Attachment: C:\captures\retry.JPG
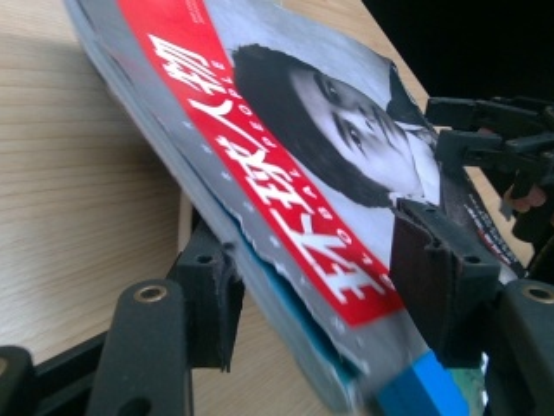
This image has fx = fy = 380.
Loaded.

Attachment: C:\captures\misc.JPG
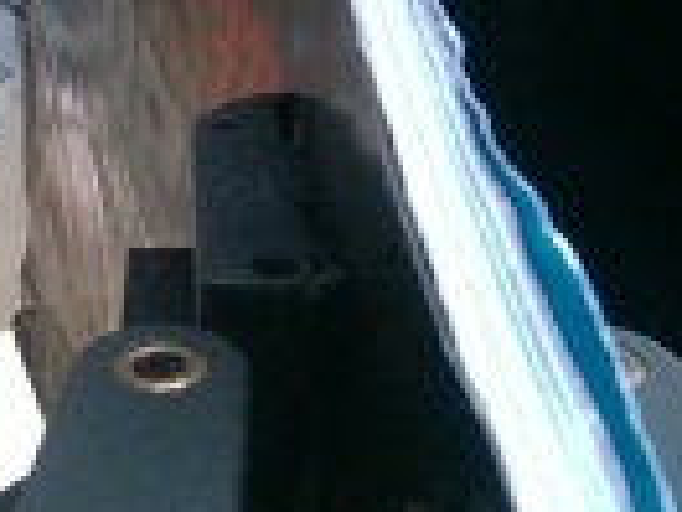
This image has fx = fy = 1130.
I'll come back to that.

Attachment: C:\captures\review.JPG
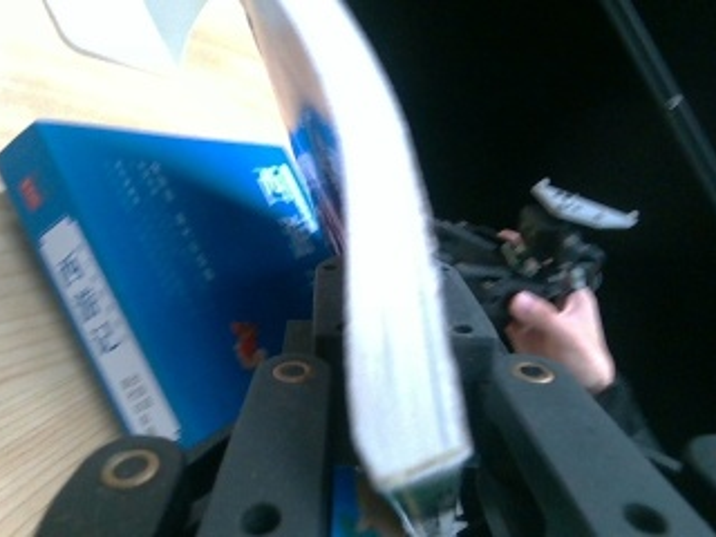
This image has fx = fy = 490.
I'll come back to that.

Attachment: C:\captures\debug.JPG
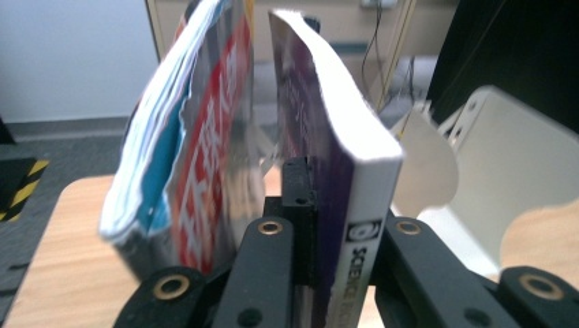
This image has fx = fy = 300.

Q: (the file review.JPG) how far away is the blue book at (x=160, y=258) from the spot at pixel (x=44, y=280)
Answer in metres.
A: about 0.05 meters
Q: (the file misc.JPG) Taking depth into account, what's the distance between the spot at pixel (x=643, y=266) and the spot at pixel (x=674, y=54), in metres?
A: about 0.27 meters
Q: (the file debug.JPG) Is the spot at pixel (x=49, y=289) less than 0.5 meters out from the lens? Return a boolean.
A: true
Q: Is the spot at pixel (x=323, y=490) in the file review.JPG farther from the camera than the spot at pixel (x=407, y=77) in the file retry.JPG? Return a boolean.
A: false
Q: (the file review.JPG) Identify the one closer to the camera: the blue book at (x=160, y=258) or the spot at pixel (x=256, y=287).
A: the blue book at (x=160, y=258)
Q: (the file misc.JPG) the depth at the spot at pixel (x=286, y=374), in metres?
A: about 0.08 meters
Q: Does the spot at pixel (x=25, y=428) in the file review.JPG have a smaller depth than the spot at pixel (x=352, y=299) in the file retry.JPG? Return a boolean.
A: false
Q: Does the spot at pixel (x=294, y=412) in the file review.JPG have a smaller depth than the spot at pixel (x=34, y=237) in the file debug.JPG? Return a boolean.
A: true
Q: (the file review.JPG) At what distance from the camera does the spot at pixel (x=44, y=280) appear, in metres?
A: about 0.19 meters
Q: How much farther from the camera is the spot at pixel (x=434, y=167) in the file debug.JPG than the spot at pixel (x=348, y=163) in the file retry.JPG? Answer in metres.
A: 0.11 meters
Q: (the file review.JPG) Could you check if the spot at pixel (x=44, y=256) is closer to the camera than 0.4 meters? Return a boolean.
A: true
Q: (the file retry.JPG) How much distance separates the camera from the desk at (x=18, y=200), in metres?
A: about 0.15 meters
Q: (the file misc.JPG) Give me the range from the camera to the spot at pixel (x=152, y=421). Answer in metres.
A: about 0.07 meters
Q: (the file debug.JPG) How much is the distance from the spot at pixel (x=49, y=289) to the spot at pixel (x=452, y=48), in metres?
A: about 1.54 meters
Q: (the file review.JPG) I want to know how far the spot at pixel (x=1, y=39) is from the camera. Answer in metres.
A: about 0.22 meters
